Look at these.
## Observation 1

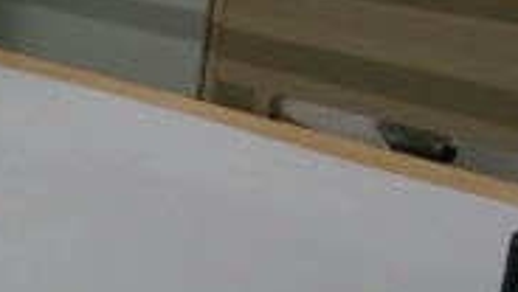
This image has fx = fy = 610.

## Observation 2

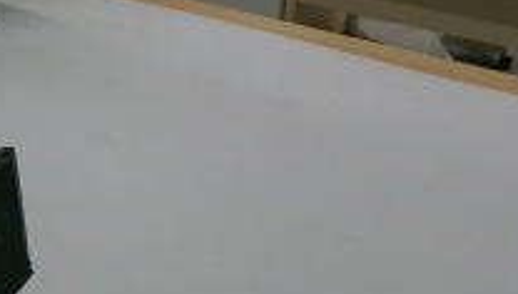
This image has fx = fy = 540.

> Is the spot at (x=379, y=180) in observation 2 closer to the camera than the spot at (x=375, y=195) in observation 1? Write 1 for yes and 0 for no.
1
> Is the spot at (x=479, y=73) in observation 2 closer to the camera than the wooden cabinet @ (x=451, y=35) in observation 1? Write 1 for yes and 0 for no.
1
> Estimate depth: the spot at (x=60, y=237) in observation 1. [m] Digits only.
0.293
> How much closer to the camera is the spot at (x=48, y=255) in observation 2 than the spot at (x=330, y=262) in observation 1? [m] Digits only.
0.093
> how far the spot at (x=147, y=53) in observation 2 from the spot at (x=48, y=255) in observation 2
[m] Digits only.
0.223
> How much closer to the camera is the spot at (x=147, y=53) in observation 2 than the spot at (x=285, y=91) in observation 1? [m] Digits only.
1.173
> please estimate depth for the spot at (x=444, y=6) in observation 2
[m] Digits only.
1.415
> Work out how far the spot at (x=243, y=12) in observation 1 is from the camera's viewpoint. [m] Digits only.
1.554
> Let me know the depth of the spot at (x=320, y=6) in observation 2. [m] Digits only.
1.707
